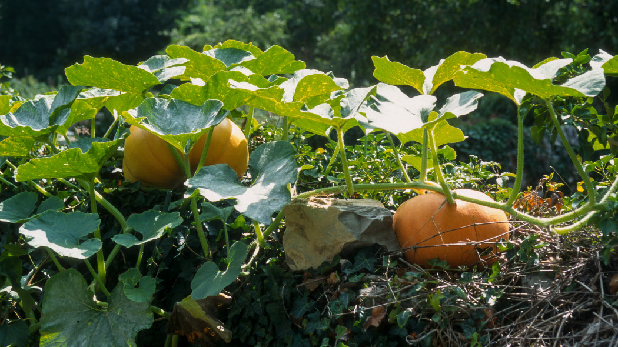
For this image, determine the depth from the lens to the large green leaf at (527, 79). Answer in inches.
52.2 in

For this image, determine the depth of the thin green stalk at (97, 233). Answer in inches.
64.7 in

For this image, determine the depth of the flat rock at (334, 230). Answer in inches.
63.4 in

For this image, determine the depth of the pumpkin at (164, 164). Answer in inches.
70.2 in

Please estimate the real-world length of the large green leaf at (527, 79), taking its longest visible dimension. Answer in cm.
31.8 cm

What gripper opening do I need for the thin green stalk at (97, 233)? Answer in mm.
13 mm

